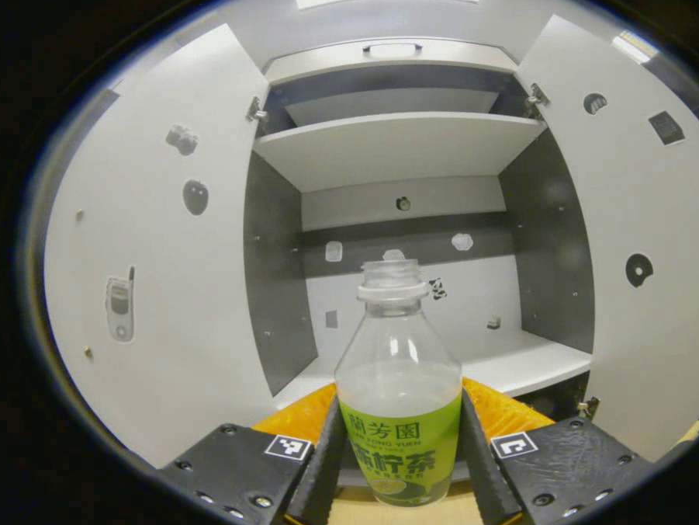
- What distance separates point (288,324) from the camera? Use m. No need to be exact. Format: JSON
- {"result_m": 0.42}
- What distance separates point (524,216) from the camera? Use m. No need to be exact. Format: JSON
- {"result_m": 0.40}
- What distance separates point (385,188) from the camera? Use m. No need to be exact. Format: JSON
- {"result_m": 0.53}
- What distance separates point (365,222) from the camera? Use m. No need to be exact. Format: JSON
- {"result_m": 0.54}
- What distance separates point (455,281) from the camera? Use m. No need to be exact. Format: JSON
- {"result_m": 0.49}
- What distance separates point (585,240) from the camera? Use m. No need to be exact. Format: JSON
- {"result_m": 0.22}
